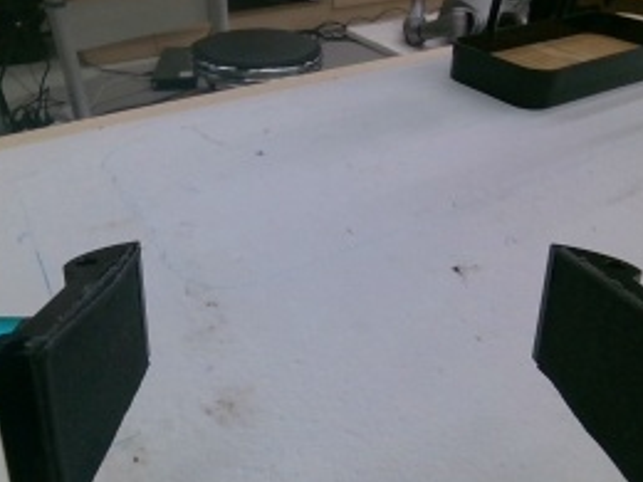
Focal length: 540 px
Prompt: If I'm looking through this camera, how far away is the spot at pixel <515, 391>? Use cm. Roughly is fine.
Response: 20

Prompt: Is the spot at pixel <572, 456> less than 8.6 centimeters from the camera? Answer yes or no.
Response: No

Prompt: The spot at pixel <570, 376> and the spot at pixel <312, 290>: how much farther off is the second one? Use cm. Roughly is fine.
Response: 15

Prompt: Is the spot at pixel <302, 307> nearer to the point the photo was taken from than the spot at pixel <340, 196>? Answer yes or no.
Response: Yes

Prompt: What's the range from the camera to the spot at pixel <139, 186>? Use cm. Roughly is fine.
Response: 31

Prompt: Between the spot at pixel <312, 290> and the spot at pixel <570, 376>, how far is it? Use cm. Roughly is fine.
Response: 16

Prompt: What is the direct line distance between the spot at pixel <515, 391> and the spot at pixel <572, 456>? Use cm. Roughly is fine.
Response: 3

